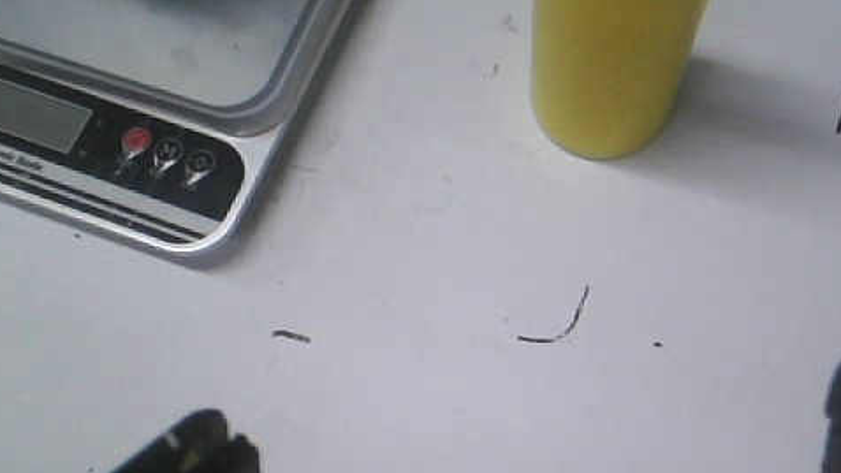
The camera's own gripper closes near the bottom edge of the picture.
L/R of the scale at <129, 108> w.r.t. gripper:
left
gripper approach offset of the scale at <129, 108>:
0.259 m
